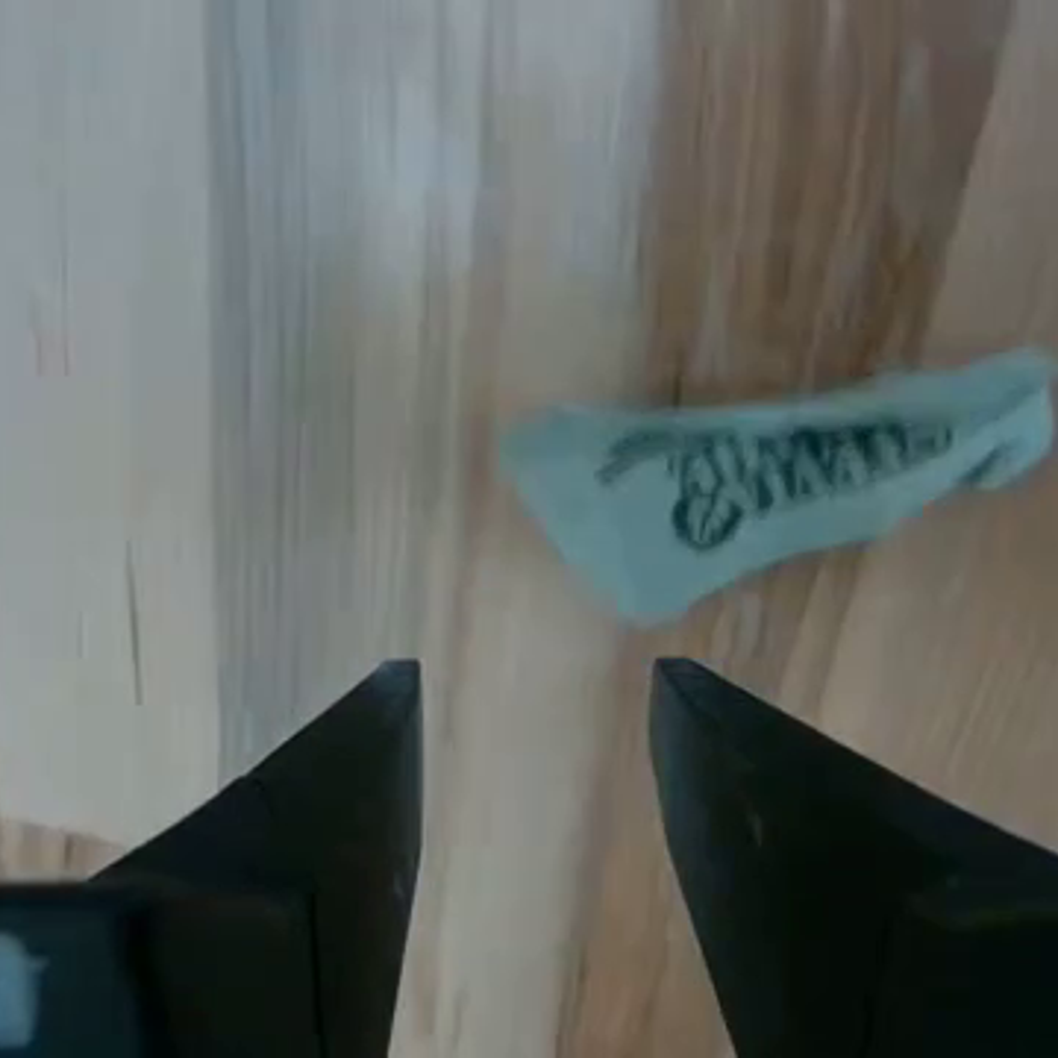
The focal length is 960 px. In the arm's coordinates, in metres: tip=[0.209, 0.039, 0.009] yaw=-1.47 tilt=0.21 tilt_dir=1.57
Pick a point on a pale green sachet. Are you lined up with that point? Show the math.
Pale green sachet: at (677, 495)
Going straight down, the gripper lands at: (568, 627)
Gap right in the image ≈ 0.013 m
Gap up in the image ≈ 0.022 m
Image right, in the arm's axes = (cos(yaw), sin(yaw)) = (cos(-1.47), sin(-1.47)) = (0.101, -0.995)
Image up, in the arm's axes = (-sin(yaw), cos(yaw)) = (0.995, 0.101)
Move = gap right × image right + gap up × image up = 0.013 × (0.101, -0.995) + 0.022 × (0.995, 0.101) = (0.023, -0.011) m
Goal = tip + move = (0.209, 0.039) + (0.023, -0.011) = (0.232, 0.028) m
Length of the move = √(0.023² + (-0.011)²) = 0.025 m
Lined up (within 0.02 m)? 0.025 ≥ 0.02, so no
